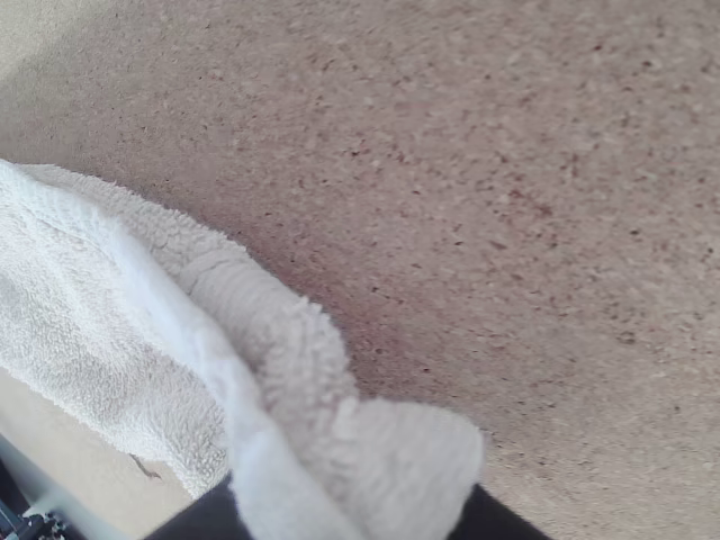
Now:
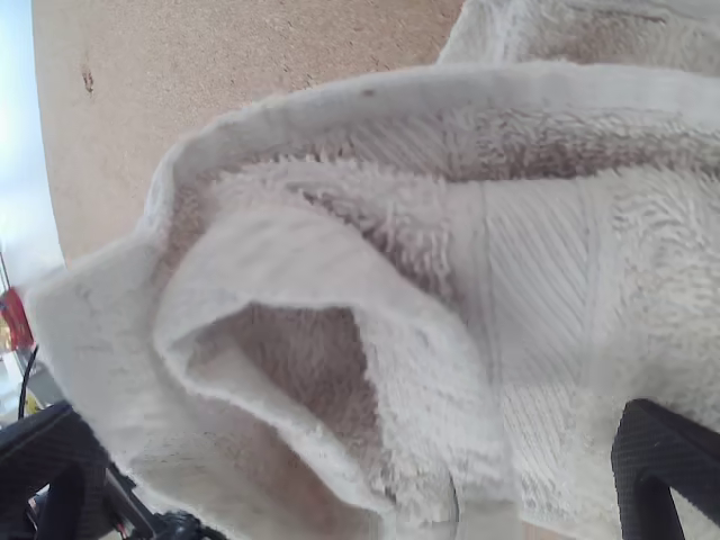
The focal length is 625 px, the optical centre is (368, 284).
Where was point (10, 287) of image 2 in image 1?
out of view
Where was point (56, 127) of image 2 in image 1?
out of view
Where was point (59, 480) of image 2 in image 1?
on the gripper
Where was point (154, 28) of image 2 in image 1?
out of view
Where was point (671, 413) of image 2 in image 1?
on the gripper
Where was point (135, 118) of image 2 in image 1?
out of view
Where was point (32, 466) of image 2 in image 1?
on the gripper
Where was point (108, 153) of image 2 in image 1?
out of view
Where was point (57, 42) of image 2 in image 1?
out of view
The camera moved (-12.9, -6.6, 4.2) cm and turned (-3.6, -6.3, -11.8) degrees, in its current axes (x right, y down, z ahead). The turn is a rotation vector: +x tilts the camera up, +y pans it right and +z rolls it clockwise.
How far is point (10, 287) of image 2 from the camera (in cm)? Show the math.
In image 1: out of view, so can't triangulate
Depth by eye ~ 75.0 cm
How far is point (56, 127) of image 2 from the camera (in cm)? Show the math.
In image 1: out of view, so can't triangulate
Depth by eye ~ 36.0 cm
